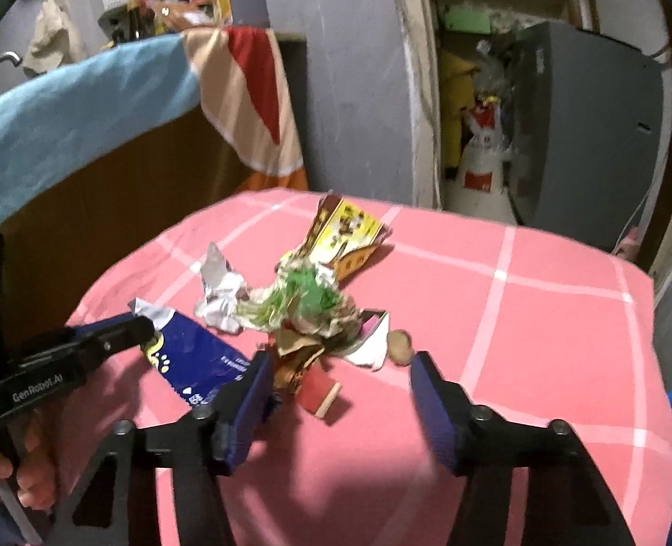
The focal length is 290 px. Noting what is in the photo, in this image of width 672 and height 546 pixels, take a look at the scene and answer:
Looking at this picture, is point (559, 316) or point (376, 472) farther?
point (559, 316)

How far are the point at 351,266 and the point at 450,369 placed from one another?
9.6 cm

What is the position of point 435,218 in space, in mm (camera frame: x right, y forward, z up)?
(90, 245, 50)

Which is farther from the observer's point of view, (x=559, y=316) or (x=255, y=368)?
(x=559, y=316)

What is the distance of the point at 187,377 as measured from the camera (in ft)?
0.461

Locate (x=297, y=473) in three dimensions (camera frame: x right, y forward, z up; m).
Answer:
(-0.017, 0.102, -0.088)

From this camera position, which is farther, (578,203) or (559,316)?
(578,203)

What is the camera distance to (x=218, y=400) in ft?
0.268

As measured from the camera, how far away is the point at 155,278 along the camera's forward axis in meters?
0.210

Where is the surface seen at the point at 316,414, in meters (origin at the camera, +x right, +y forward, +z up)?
(-0.008, 0.112, -0.060)

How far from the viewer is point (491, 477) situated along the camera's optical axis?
47 mm

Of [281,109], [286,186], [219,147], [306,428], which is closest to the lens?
[306,428]

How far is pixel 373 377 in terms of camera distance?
0.460ft

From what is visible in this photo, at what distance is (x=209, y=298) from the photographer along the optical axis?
7.00 inches

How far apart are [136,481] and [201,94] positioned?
404 mm

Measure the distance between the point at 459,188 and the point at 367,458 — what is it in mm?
1497

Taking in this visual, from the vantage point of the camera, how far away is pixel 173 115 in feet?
0.888

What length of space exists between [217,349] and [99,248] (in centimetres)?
21.7

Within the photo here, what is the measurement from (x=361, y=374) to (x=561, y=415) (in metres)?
0.109

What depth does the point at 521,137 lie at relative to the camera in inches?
36.74

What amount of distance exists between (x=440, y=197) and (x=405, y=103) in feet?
0.786

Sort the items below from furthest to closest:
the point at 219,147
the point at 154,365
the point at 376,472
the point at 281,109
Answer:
1. the point at 281,109
2. the point at 219,147
3. the point at 154,365
4. the point at 376,472

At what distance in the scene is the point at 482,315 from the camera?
0.159m
